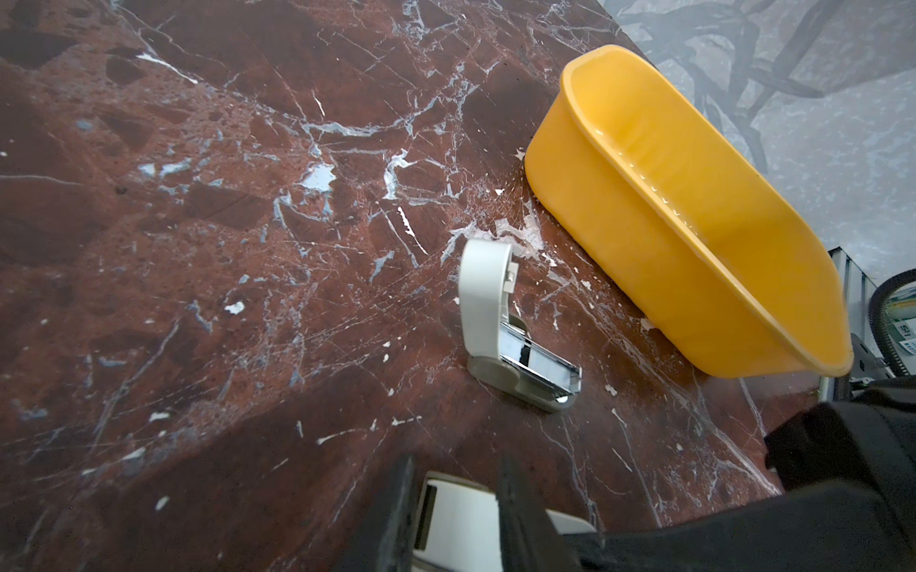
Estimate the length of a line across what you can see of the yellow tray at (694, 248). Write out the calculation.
Actual size ≈ 20.8 cm
Edges: (559, 93), (827, 375)
Size in pixels = sqrt((827 - 559)^2 + (375 - 93)^2) = 389 px
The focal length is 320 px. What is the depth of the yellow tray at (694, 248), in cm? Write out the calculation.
Distance = focal length * actual size / size in pixels = 320 * 20.8 / 389 = 17.1 cm
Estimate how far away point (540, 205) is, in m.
0.24
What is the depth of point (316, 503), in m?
0.12
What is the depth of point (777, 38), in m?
0.45
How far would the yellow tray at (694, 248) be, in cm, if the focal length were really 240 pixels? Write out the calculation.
Distance = focal length * actual size / size in pixels = 240 * 20.8 / 389 = 12.8 cm
